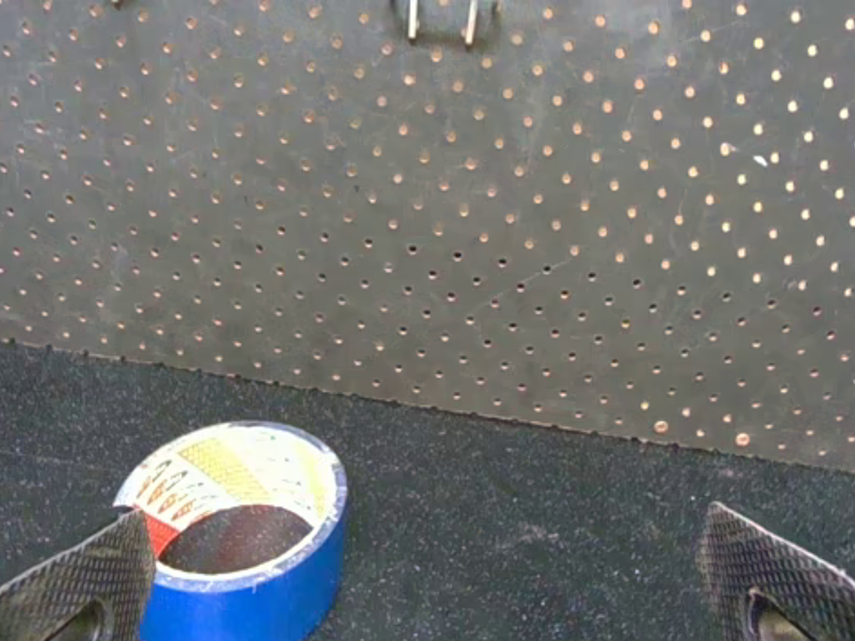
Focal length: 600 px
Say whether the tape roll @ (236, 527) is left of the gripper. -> Yes
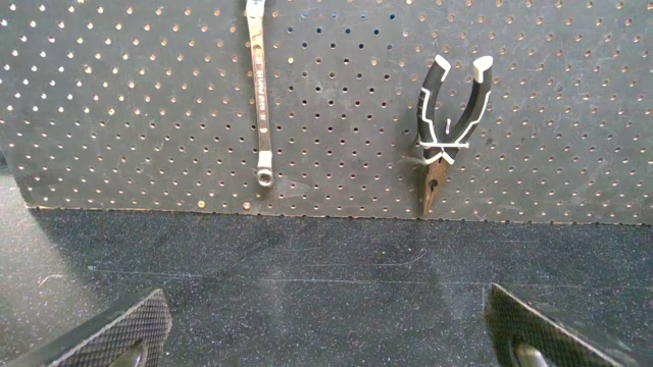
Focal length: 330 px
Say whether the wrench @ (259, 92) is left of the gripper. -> Yes
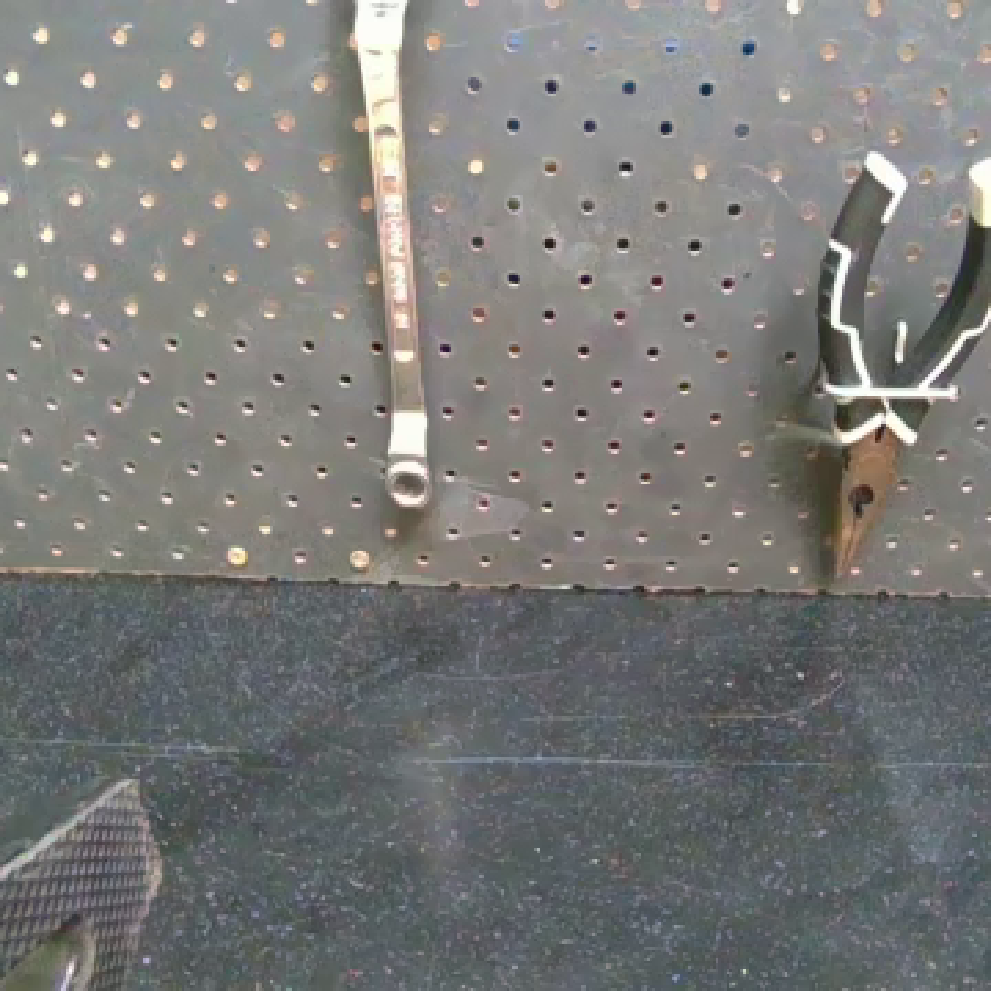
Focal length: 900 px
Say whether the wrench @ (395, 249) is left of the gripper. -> Yes
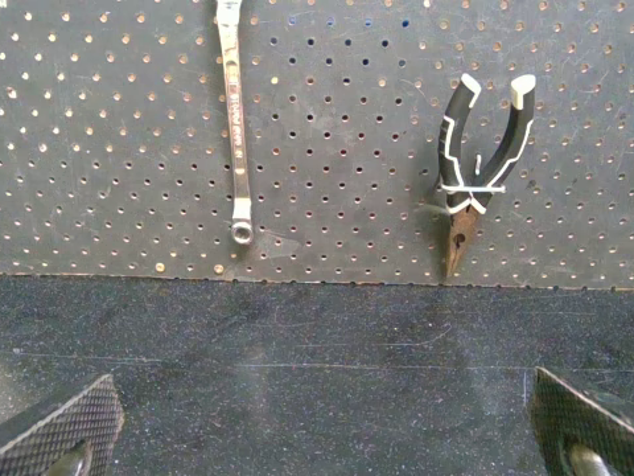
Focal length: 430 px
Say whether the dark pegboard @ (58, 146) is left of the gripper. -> Yes
